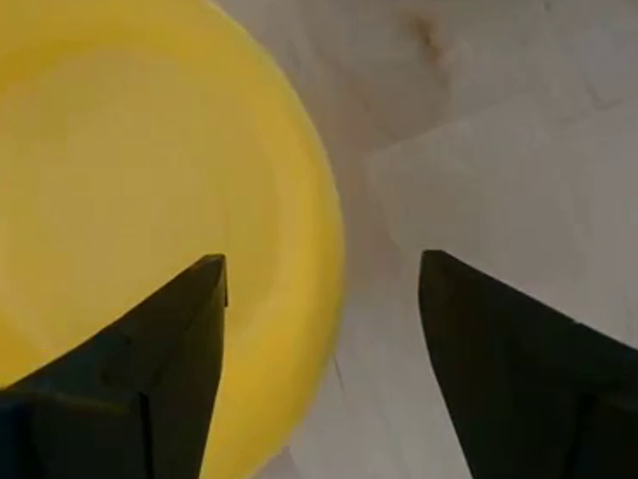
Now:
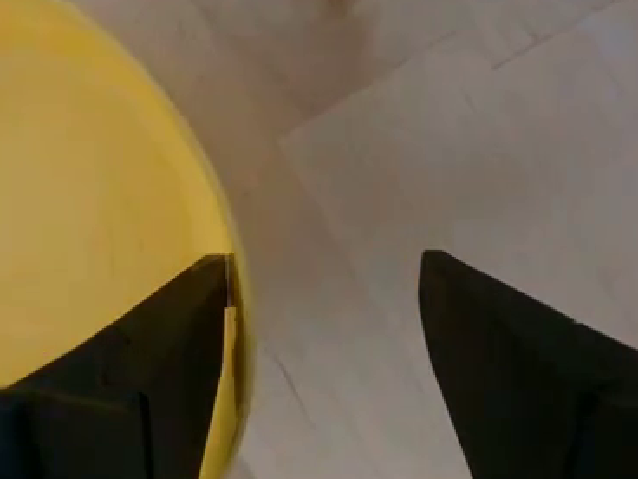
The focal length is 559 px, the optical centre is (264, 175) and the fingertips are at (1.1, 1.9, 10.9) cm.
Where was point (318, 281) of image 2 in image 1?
[379, 286]
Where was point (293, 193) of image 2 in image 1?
[369, 206]
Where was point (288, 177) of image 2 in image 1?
[367, 192]
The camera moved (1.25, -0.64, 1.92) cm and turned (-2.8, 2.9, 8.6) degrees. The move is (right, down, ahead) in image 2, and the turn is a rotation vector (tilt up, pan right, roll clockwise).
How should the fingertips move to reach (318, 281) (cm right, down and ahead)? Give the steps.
Match in image 1: (379, 286)
Lens distortion: small
With the camera's turn undone = (379, 286) rotated by (2.8, -2.9, -8.6) degrees = (362, 241)
Disparity in x = 362 - 318 = 44 px
Pixels from centre = 362 - 264 = 98 px
Depth = (focal length × move right - pixels from centre × move ahead) / disparity = (559 × 1.25 - 98 × 1.92) / 44 = (698.75 - 188.16) / 44 = 510.59 / 44 = 11.6 cm
Right of the camera = (x - centre x) × depth / focal length = (318 - 264) × 11.6 / 559 = 1.1 cm
Down from the camera = (y - centre y) × depth / focal length = (281 - 175) × 11.6 / 559 = 2.2 cm
Offset = (right, down, depth) - fingertips = (1.1, 2.2, 11.6) - (1.1, 1.9, 10.9) = (0.0, 0.3, 0.7) cm
Is that point where the fingertips would close? maybe
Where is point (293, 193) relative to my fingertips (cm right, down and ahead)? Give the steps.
Match in image 1: (369, 206)
Lens distortion: small
With the camera's turn undone = (369, 206) rotated by (2.8, -2.9, -8.6) degrees = (341, 165)
Disparity in x = 341 - 293 = 48 px
Pixels from centre = 341 - 264 = 77 px
Depth = (focal length × move right - pixels from centre × move ahead) / disparity = (559 × 1.25 - 77 × 1.92) / 48 = (698.75 - 147.84) / 48 = 550.91 / 48 = 11.5 cm
Right of the camera = (x - centre x) × depth / focal length = (293 - 264) × 11.5 / 559 = 0.6 cm
Down from the camera = (y - centre y) × depth / focal length = (193 - 175) × 11.5 / 559 = 0.4 cm
Offset = (right, down, depth) - fingertips = (0.6, 0.4, 11.5) - (1.1, 1.9, 10.9) = (-0.5, -1.5, 0.6) cm
Is that point where the fingertips would close? maybe
